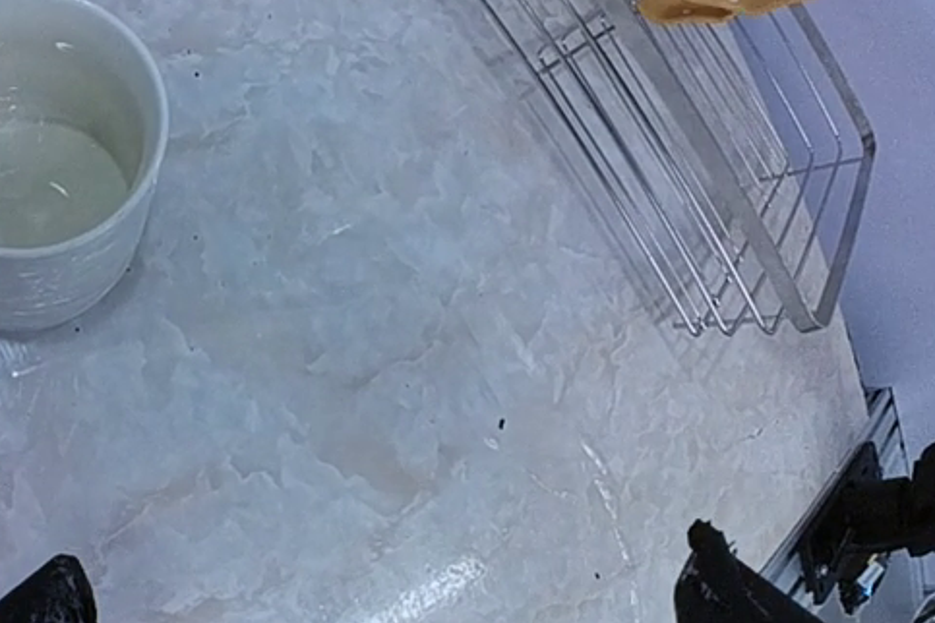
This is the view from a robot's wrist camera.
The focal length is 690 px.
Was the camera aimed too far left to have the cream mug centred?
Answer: no
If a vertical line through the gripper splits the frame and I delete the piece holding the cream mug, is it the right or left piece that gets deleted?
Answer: left
